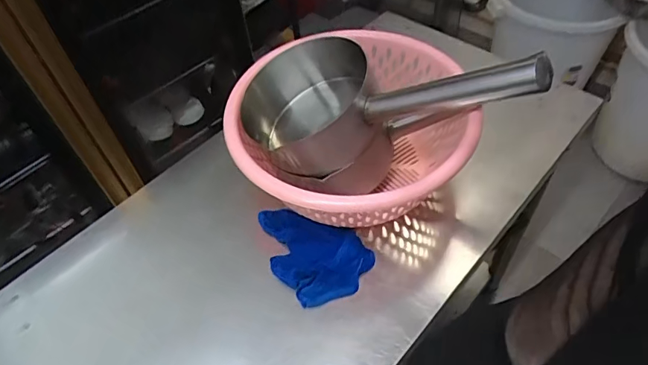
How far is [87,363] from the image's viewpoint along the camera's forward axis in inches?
24.31

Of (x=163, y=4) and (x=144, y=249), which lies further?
(x=163, y=4)

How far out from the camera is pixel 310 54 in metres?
0.655

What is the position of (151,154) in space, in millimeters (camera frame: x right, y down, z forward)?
(-599, -97, 1622)

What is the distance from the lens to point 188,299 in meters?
0.671

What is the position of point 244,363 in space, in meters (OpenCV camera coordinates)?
(-0.103, 0.235, 0.607)

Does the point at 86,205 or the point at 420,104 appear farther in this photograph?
the point at 86,205

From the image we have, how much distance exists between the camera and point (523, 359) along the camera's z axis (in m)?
0.260

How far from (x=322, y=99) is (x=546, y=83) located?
13.60 inches

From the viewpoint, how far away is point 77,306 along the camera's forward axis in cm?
66.9

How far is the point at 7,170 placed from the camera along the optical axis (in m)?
1.273

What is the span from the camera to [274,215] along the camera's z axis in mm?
727

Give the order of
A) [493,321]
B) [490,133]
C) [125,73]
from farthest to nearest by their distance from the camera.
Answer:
[125,73] > [490,133] > [493,321]

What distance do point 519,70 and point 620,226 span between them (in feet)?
0.902

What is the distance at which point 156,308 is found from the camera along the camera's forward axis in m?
0.664

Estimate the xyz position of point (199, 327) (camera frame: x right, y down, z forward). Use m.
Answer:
(-0.171, 0.200, 0.645)

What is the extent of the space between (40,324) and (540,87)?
2.302 feet

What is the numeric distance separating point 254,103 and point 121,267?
32.0 cm

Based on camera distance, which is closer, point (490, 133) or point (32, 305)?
point (32, 305)

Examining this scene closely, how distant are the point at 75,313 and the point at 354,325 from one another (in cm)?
39.5

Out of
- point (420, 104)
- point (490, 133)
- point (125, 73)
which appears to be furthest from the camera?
point (125, 73)

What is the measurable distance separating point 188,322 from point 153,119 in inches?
43.14

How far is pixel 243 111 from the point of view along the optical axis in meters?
0.674
